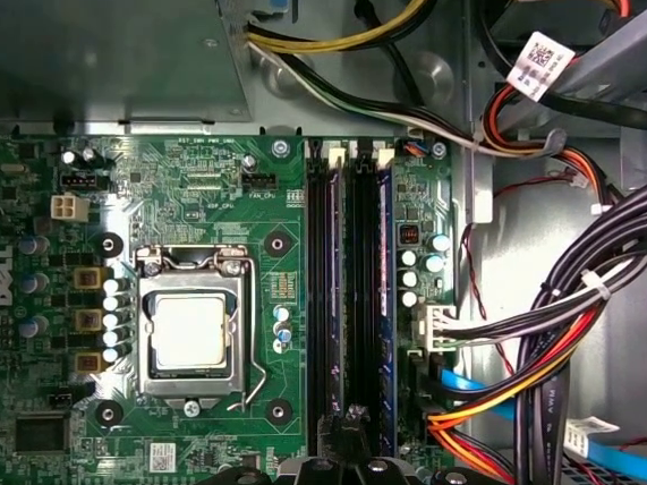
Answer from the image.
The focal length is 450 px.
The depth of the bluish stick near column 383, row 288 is 186 mm.
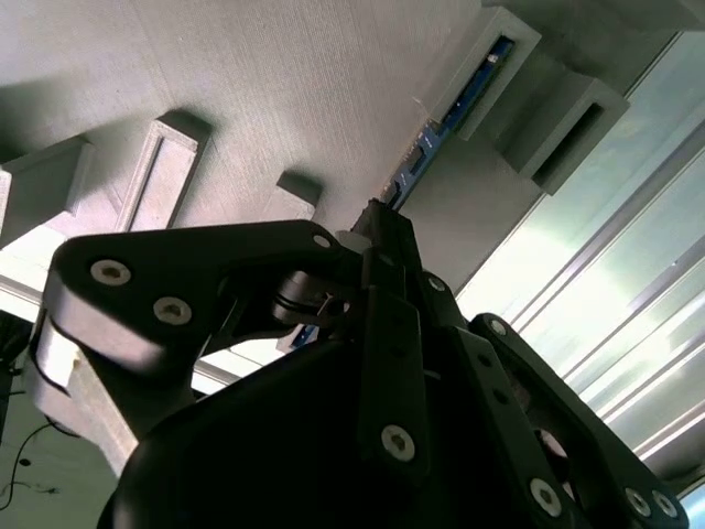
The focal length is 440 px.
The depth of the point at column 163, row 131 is 152 mm.
